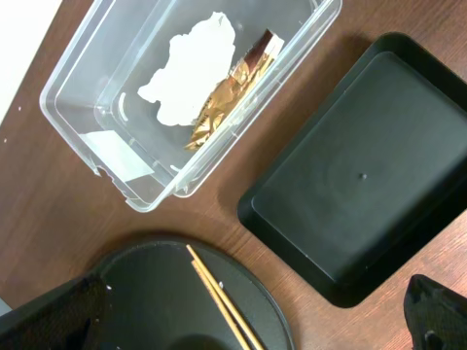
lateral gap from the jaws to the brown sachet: 20 millimeters to the left
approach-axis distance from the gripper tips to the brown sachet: 310 millimeters
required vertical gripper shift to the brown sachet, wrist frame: 13 millimeters up
